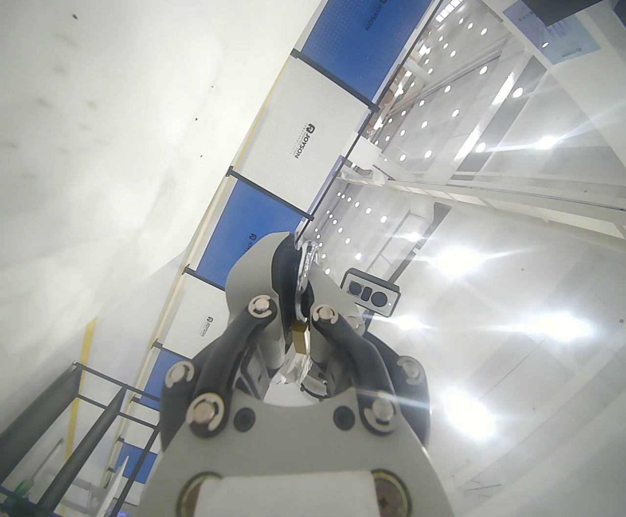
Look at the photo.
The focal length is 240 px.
- How far is pixel x=422, y=9 to pixel x=55, y=377 in inches?
- 180.4 inches
- How far does the camera sit from pixel x=59, y=335 in inches?
- 8.8 inches
- Could you figure out which of pixel x=422, y=9 and pixel x=232, y=72 is farther away?
- Pixel x=422, y=9
- Which is at a greater distance from the camera, pixel x=250, y=49 or pixel x=48, y=301?
- Pixel x=250, y=49
- distance from pixel x=48, y=301 to pixel x=250, y=49 in inches?
- 13.2 inches
- Is pixel x=55, y=377 further back in the scene than pixel x=146, y=163? Write 1 for yes and 0 for no.
- 1
- From pixel x=59, y=335, how far is pixel x=232, y=72 in inches?
- 13.5 inches
